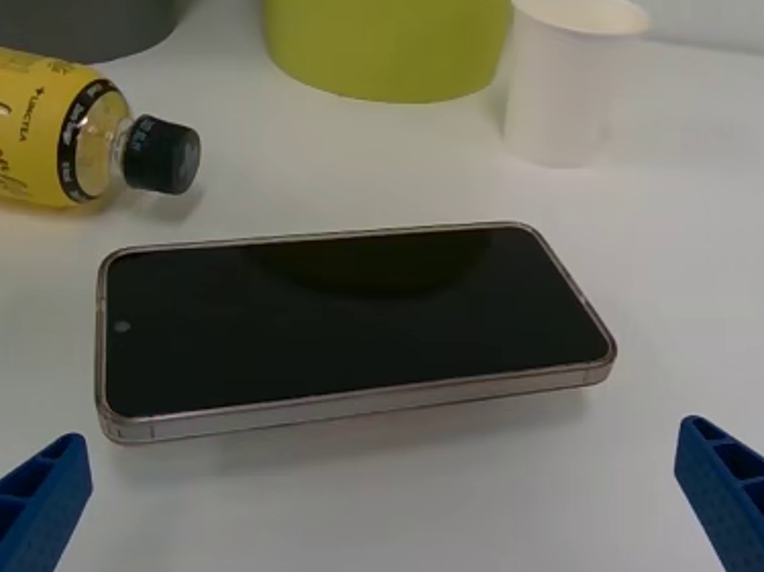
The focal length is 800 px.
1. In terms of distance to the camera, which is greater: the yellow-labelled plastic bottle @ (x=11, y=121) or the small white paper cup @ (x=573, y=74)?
Between the yellow-labelled plastic bottle @ (x=11, y=121) and the small white paper cup @ (x=573, y=74), the object deeper in the scene is the small white paper cup.
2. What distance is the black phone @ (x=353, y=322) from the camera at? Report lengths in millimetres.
Seen from the camera, the black phone @ (x=353, y=322) lies at a depth of 258 millimetres.
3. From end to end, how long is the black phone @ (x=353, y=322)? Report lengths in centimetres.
Measured end to end, the black phone @ (x=353, y=322) is approximately 16.3 centimetres.
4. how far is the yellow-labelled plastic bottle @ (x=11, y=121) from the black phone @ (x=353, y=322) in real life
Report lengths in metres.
In the real scene, the black phone @ (x=353, y=322) and the yellow-labelled plastic bottle @ (x=11, y=121) are separated by 0.170 metres, point to point.
